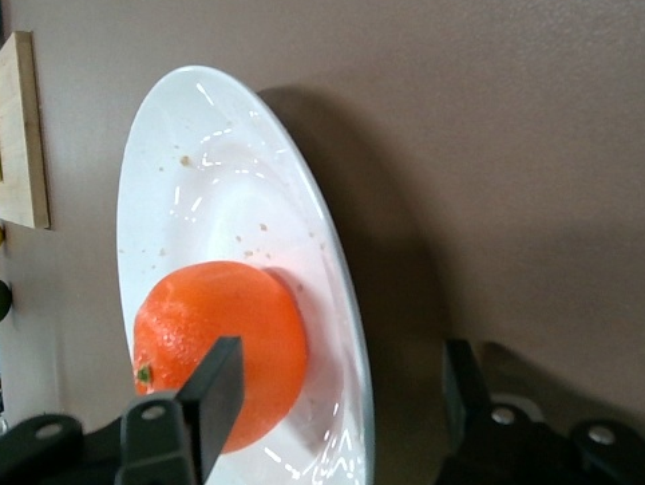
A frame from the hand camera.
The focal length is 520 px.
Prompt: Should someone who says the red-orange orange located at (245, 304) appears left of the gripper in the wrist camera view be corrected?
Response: no

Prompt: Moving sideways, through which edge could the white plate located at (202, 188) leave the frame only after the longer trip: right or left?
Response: right

